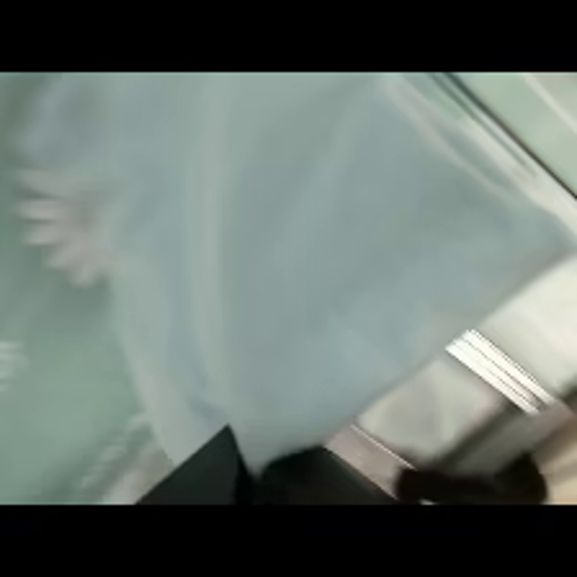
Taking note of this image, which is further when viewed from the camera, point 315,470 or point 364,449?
point 364,449

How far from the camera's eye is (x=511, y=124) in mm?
392

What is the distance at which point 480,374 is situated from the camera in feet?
1.56

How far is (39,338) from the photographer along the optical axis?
452 mm

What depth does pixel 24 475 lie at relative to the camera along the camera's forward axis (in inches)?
19.91

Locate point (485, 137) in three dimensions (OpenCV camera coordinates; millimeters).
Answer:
(156, -122, 394)

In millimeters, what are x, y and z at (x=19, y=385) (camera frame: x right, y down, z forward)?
(-186, 52, 474)

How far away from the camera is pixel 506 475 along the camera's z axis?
51.0cm

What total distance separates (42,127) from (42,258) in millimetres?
91

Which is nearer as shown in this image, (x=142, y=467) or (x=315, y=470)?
(x=315, y=470)

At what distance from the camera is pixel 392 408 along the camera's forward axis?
19.54 inches

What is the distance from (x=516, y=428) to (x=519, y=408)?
0.065 feet

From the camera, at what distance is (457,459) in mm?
508

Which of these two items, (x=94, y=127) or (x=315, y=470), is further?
(x=94, y=127)

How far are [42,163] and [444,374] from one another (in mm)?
343

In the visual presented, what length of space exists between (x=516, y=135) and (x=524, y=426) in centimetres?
23.7

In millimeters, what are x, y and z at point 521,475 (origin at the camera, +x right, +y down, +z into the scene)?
(232, 133, 507)

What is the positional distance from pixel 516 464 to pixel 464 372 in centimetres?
10.1

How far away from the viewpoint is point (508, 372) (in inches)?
18.63

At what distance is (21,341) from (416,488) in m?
0.35

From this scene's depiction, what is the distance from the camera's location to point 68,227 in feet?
1.36
